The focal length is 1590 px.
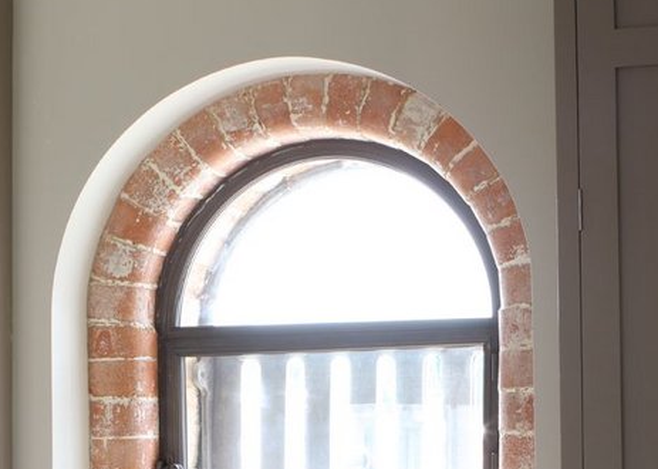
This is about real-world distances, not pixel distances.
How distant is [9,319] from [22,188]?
0.27m

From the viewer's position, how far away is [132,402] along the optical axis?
3331 millimetres

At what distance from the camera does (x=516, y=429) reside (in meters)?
3.00

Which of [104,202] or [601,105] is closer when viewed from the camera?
[601,105]

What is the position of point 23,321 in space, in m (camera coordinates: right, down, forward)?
(-0.63, 0.18, 3.26)

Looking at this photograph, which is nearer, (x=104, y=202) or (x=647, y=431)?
(x=647, y=431)

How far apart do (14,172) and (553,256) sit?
1.15 metres

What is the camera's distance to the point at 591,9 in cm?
254

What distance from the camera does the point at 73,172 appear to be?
326cm

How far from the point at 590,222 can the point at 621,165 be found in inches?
4.0

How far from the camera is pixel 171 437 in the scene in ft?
11.2

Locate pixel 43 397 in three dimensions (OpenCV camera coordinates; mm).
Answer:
(-583, 332, 3227)

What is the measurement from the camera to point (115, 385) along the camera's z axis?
333cm

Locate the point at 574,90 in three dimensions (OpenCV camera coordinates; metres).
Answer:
(0.39, -0.23, 2.55)

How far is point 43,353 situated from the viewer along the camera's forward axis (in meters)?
3.24

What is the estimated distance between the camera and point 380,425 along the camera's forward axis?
10.8 feet

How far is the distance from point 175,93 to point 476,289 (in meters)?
0.73

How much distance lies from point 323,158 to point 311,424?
563 millimetres

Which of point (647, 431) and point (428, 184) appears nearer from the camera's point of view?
point (647, 431)

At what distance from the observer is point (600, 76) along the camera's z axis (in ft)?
8.31

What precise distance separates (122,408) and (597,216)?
1241 mm
